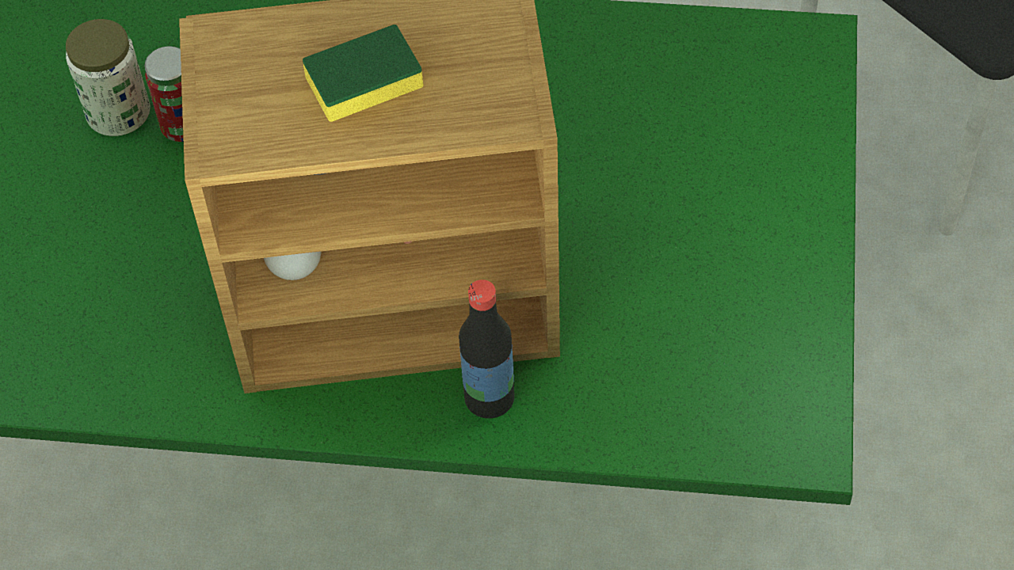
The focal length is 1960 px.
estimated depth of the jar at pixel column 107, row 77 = 247 centimeters.
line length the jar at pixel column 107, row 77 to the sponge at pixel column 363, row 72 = 57 centimeters.
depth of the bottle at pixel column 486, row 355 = 221 centimeters.
